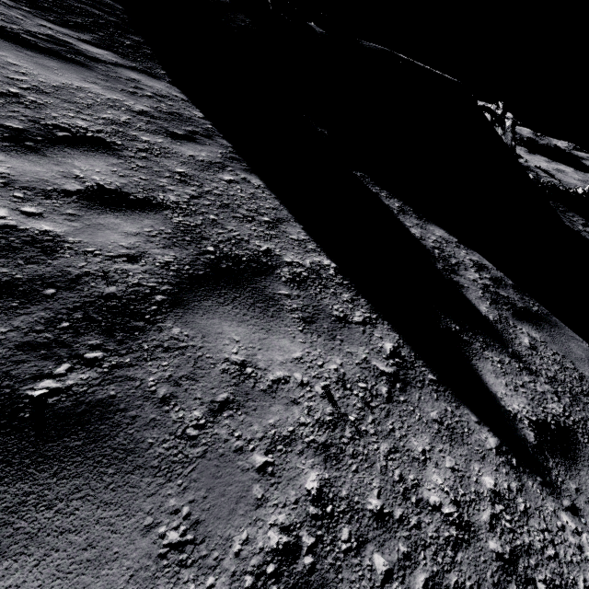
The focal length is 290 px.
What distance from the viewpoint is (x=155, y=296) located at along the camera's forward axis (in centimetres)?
190

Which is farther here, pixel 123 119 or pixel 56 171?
pixel 123 119

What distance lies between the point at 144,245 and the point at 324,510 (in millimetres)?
2040

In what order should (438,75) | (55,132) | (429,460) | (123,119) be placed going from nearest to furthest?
(429,460), (55,132), (123,119), (438,75)

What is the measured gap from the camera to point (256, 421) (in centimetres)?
157

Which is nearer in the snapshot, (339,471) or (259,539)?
(259,539)

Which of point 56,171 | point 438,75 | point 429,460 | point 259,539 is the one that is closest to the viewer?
point 259,539

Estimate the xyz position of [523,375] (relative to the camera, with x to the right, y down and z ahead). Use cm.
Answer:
(231, 81, 298)

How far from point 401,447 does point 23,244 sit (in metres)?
2.62

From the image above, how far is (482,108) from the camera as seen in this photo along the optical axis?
19297 millimetres

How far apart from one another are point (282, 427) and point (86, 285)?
1422mm

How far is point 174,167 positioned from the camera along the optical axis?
3.27m

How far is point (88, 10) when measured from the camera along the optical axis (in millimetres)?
7191

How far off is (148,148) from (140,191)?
1.02 m

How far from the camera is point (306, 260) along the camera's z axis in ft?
9.66

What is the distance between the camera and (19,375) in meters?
1.31

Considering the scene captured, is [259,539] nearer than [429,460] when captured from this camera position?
Yes

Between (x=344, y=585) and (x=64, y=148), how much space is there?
3740 millimetres

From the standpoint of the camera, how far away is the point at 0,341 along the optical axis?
1369 millimetres

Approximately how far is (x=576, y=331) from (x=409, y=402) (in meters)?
4.42

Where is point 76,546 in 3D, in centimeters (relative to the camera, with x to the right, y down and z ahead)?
(-75, 86, 101)

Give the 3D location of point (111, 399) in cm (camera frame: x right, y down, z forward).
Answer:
(-85, 49, 138)

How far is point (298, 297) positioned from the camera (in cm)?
247
